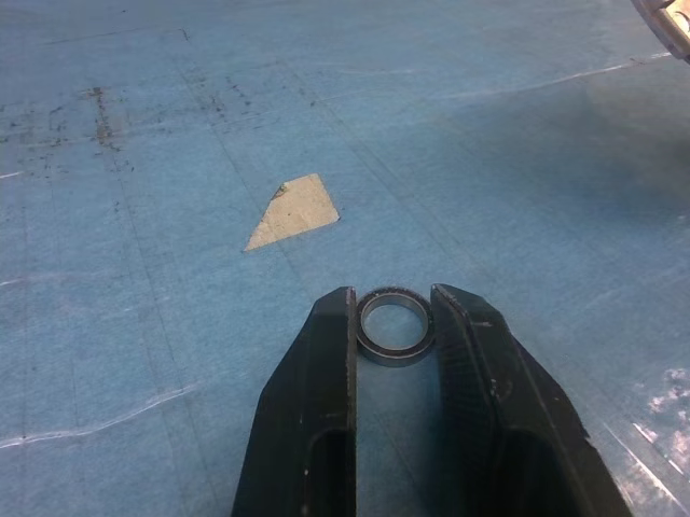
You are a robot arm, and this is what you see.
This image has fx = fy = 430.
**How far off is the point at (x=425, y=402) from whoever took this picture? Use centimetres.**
9.3 centimetres

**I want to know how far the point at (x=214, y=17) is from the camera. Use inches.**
9.5 inches

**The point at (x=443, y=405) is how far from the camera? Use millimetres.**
91 millimetres

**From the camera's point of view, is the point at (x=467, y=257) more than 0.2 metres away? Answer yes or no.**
no

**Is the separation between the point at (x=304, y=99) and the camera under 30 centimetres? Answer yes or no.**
yes

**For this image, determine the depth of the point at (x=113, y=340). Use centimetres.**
10.5 centimetres

